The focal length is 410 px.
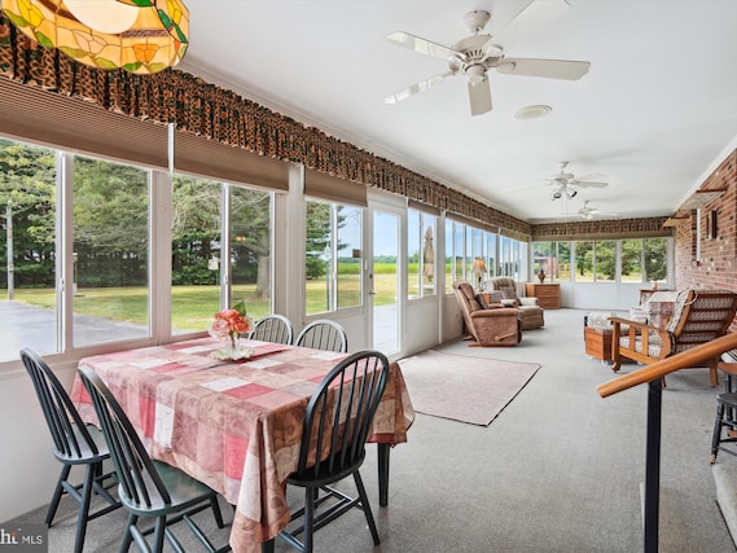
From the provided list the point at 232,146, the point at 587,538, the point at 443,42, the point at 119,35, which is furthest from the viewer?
the point at 232,146

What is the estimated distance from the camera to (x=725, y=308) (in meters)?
3.91

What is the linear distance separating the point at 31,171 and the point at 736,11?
379 centimetres

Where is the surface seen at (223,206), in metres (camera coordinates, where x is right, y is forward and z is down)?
(-1.11, 3.11, -0.54)

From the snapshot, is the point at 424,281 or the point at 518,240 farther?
the point at 518,240

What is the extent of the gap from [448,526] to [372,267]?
307 cm

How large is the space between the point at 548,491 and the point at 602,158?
174 inches

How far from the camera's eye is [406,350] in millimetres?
5378

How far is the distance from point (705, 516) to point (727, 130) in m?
3.82

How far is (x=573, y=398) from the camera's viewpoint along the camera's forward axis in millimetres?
3799

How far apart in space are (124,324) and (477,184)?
5625mm

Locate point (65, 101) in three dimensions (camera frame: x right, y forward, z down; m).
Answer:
(-1.57, 2.12, -0.91)

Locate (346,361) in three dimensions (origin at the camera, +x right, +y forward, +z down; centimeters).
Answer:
(-8, 152, 32)

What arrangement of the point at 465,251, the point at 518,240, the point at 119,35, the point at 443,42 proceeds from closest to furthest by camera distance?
the point at 119,35 → the point at 443,42 → the point at 465,251 → the point at 518,240

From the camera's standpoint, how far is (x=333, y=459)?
5.34 feet

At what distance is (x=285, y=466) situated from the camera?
57.2 inches

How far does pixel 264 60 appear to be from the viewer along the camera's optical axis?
2640 mm

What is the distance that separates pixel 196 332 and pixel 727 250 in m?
5.78

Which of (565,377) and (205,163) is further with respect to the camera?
(565,377)

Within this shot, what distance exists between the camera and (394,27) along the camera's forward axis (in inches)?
89.8

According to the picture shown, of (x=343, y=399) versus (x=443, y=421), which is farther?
(x=443, y=421)

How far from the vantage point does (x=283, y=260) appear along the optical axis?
354 centimetres

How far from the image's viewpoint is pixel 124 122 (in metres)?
2.36
